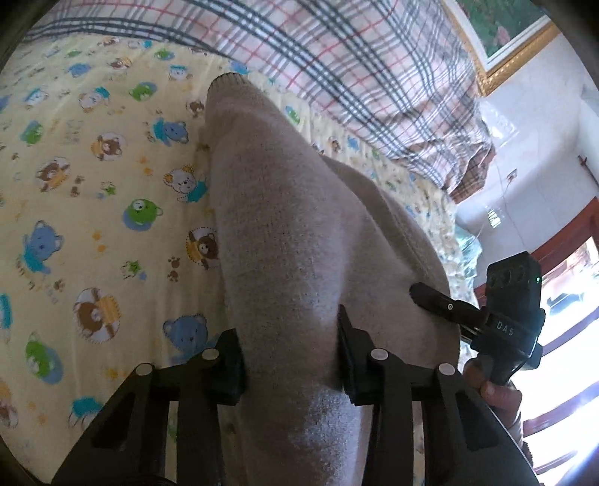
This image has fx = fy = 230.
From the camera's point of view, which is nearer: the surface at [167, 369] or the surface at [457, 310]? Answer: surface at [167, 369]
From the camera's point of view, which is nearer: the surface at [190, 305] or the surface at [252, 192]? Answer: surface at [252, 192]
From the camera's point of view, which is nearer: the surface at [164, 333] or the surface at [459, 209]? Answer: surface at [164, 333]
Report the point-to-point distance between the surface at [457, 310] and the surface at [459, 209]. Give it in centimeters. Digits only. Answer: 129.7
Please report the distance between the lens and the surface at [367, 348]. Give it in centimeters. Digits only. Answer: 8.7
